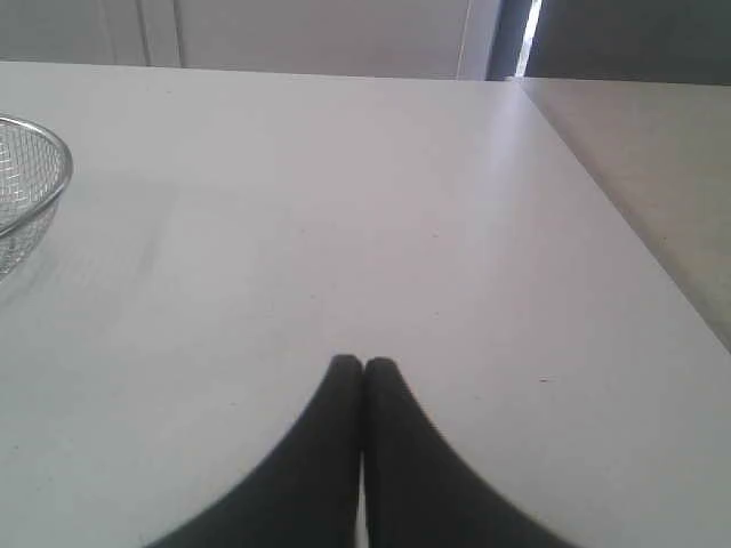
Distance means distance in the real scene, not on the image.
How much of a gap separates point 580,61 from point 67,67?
743 mm

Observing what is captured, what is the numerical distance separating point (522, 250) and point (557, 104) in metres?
0.314

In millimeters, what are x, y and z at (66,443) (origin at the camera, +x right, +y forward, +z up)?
(-145, 278, -95)

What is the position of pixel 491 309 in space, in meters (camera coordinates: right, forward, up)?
(0.082, 0.360, -0.038)

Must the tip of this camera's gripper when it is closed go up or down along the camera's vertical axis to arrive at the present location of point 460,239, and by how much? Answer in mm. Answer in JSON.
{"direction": "up", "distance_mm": 42}

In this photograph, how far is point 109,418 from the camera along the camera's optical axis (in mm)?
290

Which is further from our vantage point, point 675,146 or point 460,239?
point 675,146

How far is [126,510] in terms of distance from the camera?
251mm

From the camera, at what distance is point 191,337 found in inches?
13.23

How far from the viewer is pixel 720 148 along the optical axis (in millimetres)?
575

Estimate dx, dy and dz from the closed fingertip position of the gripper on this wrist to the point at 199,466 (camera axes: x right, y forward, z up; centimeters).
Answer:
(-8.0, 14.9, -6.9)

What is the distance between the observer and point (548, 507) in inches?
10.12

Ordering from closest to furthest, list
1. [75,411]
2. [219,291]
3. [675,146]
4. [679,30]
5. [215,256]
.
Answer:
[75,411]
[219,291]
[215,256]
[675,146]
[679,30]

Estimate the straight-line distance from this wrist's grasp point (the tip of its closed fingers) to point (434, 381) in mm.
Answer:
200

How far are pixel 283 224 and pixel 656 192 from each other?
32.9cm

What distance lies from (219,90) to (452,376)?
46.1 cm

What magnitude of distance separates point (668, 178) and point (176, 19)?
676mm

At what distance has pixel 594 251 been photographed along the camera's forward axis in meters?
0.412

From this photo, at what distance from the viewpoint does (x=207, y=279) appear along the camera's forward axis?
0.379 meters

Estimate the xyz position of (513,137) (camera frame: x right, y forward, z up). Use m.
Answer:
(0.147, 0.557, 0.111)

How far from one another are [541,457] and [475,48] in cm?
70.1

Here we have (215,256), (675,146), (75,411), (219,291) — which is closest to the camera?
(75,411)

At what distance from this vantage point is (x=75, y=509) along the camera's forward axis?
0.252m

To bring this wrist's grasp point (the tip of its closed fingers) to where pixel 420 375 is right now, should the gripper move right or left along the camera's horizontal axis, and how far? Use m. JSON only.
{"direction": "right", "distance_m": 0.030}

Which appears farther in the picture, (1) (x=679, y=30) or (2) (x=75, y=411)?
(1) (x=679, y=30)

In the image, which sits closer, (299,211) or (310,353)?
(310,353)

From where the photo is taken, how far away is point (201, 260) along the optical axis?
0.394 metres
